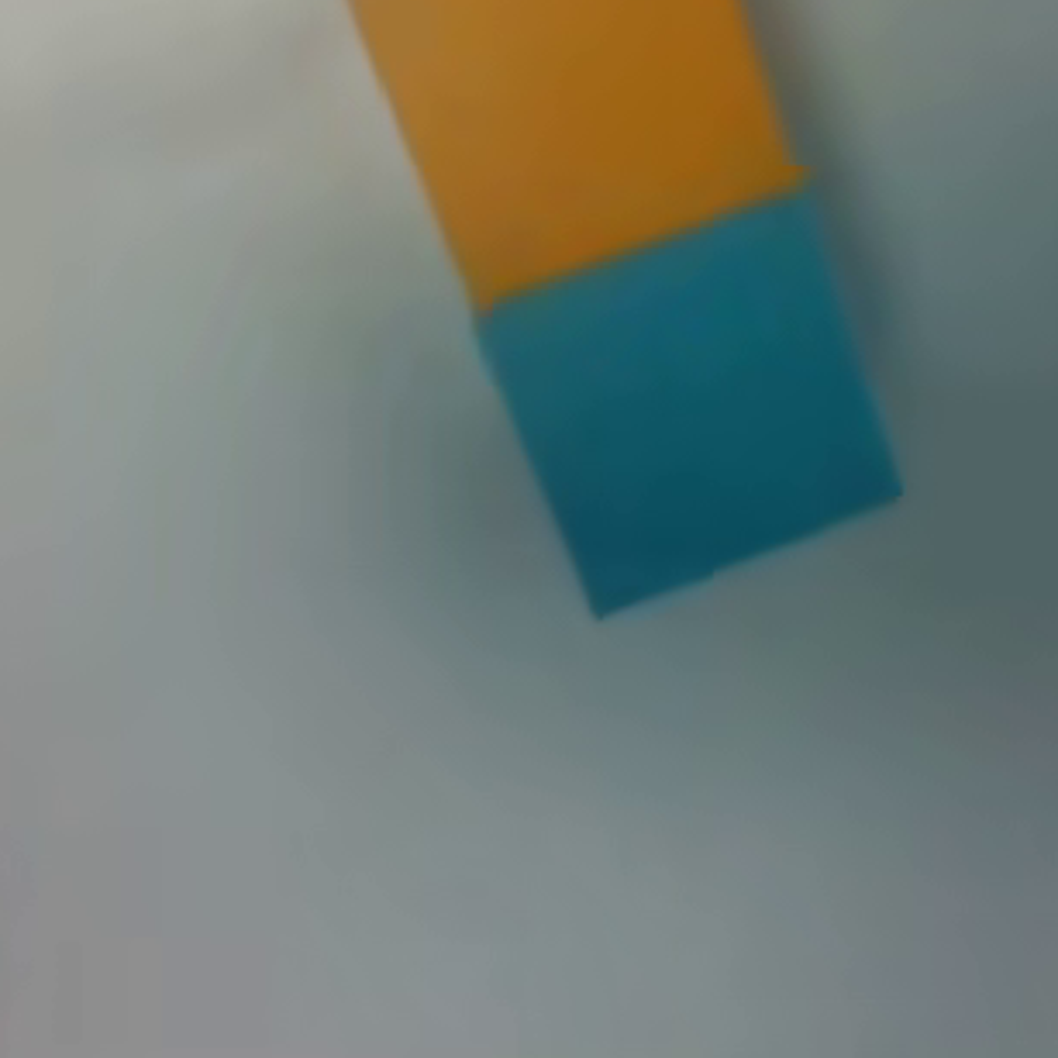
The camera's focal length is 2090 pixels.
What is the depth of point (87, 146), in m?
0.26
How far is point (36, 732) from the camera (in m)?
0.27
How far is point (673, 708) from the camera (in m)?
0.28
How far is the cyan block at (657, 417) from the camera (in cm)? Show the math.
Actual size ≈ 4.1 cm
Opposite edges: (535, 465), (850, 344)
Size in the image = sqrt((850 - 535)^2 + (465 - 344)^2) = 337 px
Distance from the camera = focal length * actual size / size in the image = 2090 * 4.1 / 337 = 25.4 cm
